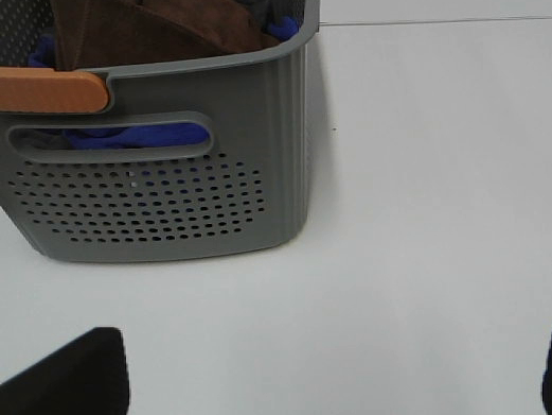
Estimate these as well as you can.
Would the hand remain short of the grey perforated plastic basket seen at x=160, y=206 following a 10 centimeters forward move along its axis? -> Yes
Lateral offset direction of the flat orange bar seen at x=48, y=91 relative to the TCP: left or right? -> Left
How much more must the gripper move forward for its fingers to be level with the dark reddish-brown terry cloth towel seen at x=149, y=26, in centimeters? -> Roughly 36.6 centimeters
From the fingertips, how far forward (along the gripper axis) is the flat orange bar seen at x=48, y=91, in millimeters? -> Roughly 194 millimeters
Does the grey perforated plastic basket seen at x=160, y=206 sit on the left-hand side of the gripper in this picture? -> Yes
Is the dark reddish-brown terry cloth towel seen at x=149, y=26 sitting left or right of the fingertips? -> Left
